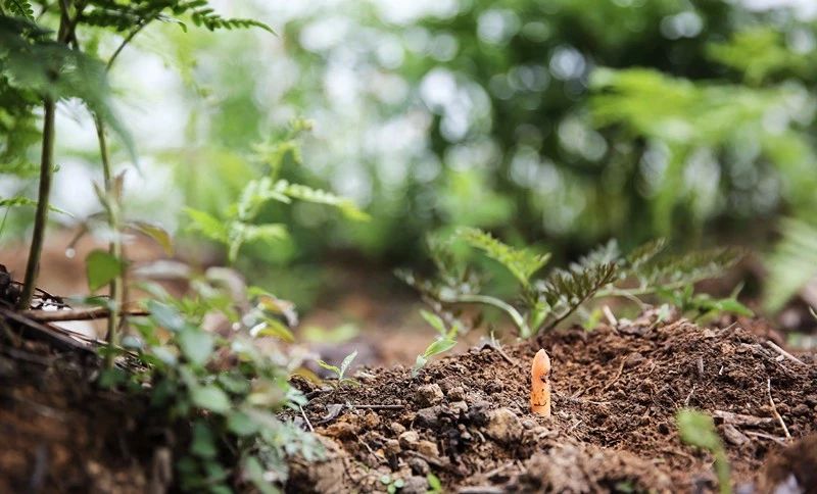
Do you know how wide the tiny sprout near x=540, y=385 is?
Answer:
1.2 cm
I want to know how far the plant stem near x=114, y=241 is from the camera.
Answer:
61.2 cm
Say the depth of the green leaf near x=505, y=253.
Answer:
78.6 cm
The fallen branch near x=76, y=314 or the fern frond near x=687, y=267, which one's closer?
Answer:
the fallen branch
